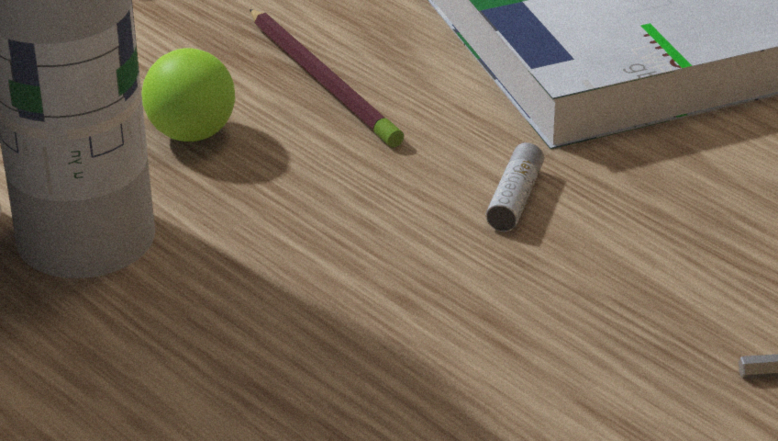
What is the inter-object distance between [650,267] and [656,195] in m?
0.05

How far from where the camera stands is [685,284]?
31.92 inches

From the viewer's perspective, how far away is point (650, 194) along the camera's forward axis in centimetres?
86.3

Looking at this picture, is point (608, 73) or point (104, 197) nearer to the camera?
point (104, 197)

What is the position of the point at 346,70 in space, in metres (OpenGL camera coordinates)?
(-0.021, 0.073, -0.949)

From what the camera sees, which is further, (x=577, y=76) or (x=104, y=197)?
(x=577, y=76)

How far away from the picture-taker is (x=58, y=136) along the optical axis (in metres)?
0.78

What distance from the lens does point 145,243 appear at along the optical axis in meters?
0.83

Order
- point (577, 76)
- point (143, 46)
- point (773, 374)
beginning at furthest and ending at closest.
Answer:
point (143, 46) → point (577, 76) → point (773, 374)

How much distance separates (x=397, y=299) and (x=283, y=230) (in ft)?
0.23

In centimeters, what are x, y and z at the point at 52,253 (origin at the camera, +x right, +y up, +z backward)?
(-14.1, -1.4, -81.2)

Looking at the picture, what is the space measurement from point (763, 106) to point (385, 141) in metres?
0.18

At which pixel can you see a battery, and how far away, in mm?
[515,187], 844 mm

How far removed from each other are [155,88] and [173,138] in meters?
0.03

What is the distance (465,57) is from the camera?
0.96 metres

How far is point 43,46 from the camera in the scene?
29.55 inches

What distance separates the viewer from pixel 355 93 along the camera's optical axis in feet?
3.01

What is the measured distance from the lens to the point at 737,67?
35.79 inches
